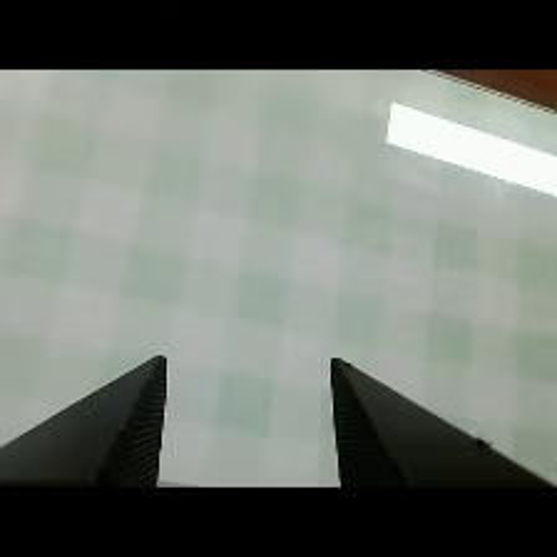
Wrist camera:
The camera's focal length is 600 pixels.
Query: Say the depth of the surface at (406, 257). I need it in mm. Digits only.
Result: 471
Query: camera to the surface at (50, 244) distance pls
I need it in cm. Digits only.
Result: 40.3
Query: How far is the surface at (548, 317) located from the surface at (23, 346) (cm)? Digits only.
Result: 40.5
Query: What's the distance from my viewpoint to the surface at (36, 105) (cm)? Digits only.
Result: 42.2
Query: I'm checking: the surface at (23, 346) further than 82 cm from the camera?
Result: no
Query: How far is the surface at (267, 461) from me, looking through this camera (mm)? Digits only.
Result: 407
